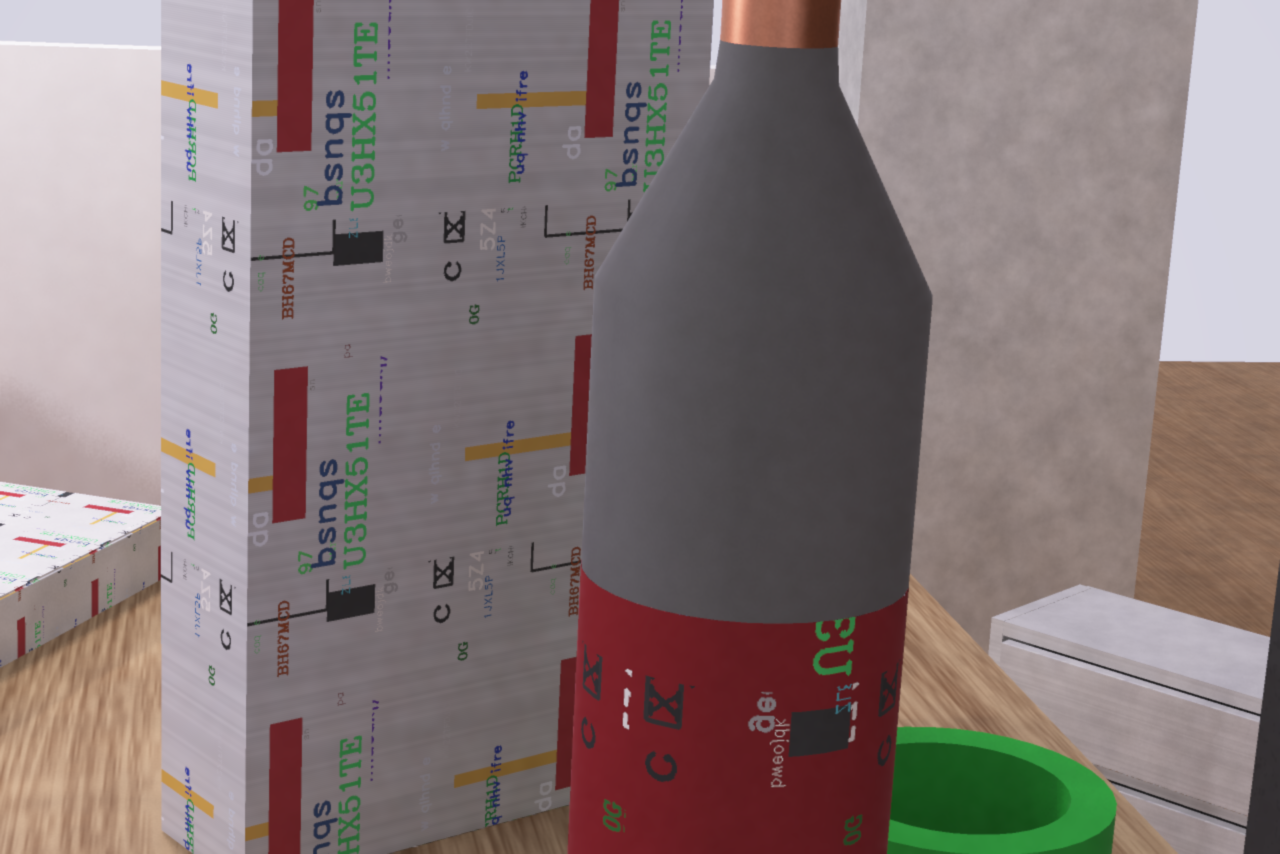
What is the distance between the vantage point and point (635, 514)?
1.901 ft

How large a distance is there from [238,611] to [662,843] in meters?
0.20

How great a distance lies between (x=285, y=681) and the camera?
74.9 centimetres

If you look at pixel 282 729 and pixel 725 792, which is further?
pixel 282 729

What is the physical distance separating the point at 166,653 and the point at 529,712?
13.0 cm

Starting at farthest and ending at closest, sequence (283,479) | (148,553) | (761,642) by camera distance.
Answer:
(148,553) → (283,479) → (761,642)

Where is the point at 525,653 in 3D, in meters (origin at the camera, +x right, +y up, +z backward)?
(-0.040, -0.080, -0.811)

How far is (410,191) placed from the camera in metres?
0.74

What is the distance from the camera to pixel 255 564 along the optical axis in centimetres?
73.2

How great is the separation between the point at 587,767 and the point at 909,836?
0.483ft

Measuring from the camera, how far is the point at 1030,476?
11.083 ft

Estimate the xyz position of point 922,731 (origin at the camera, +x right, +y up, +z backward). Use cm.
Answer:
(9.8, -10.6, -80.0)

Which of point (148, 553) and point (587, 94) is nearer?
point (587, 94)

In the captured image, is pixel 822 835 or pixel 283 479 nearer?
pixel 822 835

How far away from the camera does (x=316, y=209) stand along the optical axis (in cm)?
71.7

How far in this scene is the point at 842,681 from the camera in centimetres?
58.5

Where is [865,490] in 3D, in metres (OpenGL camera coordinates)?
(0.056, -0.016, -0.574)

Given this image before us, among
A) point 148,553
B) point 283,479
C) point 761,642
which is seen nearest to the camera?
point 761,642

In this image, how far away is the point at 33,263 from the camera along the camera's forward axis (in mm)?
1421

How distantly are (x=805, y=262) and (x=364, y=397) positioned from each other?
0.23 metres

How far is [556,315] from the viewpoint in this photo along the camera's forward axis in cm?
78.6

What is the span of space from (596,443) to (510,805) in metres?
0.27

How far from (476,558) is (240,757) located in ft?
0.34
